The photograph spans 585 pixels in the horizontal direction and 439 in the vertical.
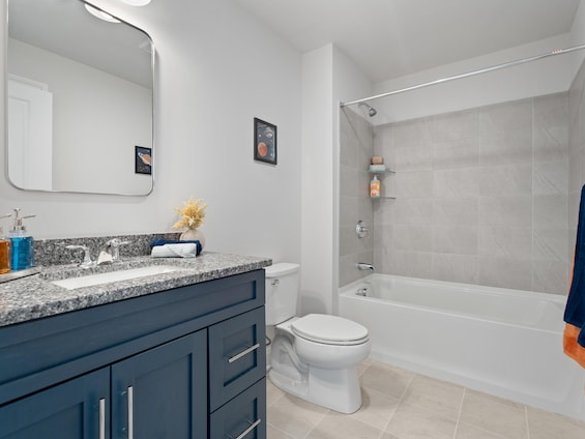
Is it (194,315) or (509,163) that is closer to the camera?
(194,315)

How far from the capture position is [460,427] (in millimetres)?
1617

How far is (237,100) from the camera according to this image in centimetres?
200

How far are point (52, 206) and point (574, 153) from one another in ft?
10.3

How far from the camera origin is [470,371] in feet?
6.54

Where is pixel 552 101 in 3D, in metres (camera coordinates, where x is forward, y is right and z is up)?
(2.35, 2.06, 0.93)

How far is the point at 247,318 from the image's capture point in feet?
3.93

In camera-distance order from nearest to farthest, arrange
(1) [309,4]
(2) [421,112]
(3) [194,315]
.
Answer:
1. (3) [194,315]
2. (1) [309,4]
3. (2) [421,112]

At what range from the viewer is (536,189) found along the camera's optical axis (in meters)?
2.40

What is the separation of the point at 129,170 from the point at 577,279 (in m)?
1.98

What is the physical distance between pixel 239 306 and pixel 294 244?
141 centimetres

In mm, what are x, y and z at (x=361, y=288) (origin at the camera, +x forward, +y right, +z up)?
(2732, 633, -626)

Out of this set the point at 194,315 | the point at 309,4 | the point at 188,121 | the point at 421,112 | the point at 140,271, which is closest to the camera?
the point at 194,315

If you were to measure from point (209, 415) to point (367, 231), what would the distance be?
224 cm

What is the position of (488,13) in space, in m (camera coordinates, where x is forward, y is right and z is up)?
(2.07, 1.36, 1.43)

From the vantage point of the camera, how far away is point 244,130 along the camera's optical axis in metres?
2.05

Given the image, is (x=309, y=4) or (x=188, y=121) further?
(x=309, y=4)

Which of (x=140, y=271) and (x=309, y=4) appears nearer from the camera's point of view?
(x=140, y=271)

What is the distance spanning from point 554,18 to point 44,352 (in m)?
3.30

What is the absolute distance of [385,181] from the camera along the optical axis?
313 cm

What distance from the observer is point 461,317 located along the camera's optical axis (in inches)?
79.5

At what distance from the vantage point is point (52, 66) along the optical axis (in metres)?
1.21

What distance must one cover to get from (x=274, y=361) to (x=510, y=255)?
6.96 ft
